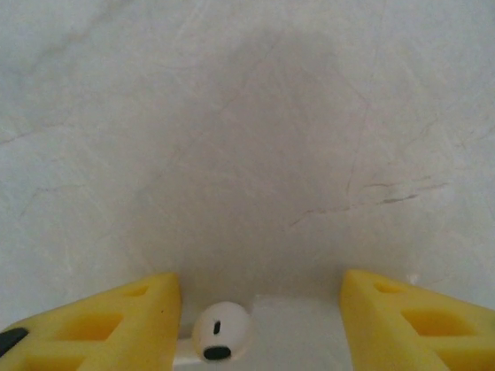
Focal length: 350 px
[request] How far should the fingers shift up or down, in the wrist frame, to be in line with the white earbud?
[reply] 0.007 m down
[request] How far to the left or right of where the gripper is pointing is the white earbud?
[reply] 0.010 m to the left
